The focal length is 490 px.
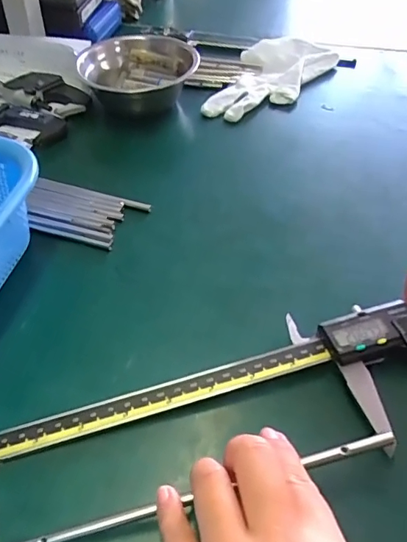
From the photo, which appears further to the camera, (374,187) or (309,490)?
(374,187)

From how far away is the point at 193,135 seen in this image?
0.48 meters

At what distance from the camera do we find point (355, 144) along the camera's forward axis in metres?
0.47

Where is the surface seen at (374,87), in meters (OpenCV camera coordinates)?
(0.190, -0.205, 0.545)

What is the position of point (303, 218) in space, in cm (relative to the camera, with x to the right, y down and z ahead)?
(8.2, -4.4, 41.0)

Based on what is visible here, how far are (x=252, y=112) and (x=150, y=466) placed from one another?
1.193 ft

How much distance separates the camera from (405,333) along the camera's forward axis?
30.0cm

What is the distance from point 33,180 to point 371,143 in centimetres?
31.4

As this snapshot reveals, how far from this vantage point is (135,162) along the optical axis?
0.46m

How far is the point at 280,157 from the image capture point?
453 millimetres

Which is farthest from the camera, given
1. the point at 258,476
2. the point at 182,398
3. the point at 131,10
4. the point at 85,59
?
the point at 131,10

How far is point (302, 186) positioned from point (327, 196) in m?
0.02

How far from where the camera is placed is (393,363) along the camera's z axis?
1.007 ft

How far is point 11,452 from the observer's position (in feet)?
0.88

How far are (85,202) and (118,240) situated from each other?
0.05 metres

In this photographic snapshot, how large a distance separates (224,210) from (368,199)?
4.86 inches

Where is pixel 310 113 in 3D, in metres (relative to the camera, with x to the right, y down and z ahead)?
(0.110, -0.162, 0.500)

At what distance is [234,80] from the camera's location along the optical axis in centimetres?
52.7

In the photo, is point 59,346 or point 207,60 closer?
point 59,346

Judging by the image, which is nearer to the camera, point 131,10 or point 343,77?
point 343,77

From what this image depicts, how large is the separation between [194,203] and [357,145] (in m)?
0.17

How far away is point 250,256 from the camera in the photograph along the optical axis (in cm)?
38.2

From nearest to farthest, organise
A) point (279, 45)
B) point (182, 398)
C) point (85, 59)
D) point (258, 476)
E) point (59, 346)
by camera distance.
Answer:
1. point (258, 476)
2. point (182, 398)
3. point (59, 346)
4. point (85, 59)
5. point (279, 45)
